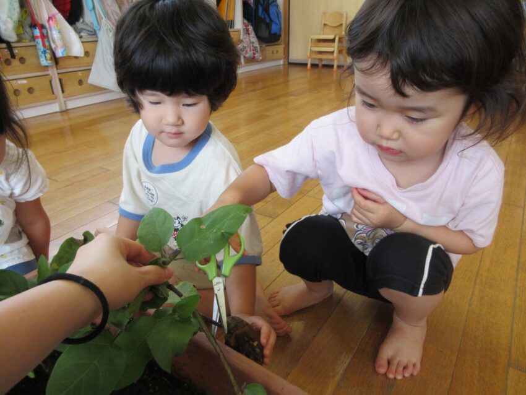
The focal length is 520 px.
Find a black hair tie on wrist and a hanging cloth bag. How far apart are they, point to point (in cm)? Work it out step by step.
Black hair tie on wrist: pixel (94, 291), depth ≈ 45.7 cm
Hanging cloth bag: pixel (104, 57), depth ≈ 235.4 cm
Offset across the image ≈ 91.1 cm
Depth offset = 235.4 − 45.7 = 189.7 cm
Distance = √(offset across the image² + depth offset²) = √(91.1² + 189.7²) = 210.4 cm
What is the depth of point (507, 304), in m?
0.919
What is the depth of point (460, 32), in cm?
58.1
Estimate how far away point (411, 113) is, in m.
0.623
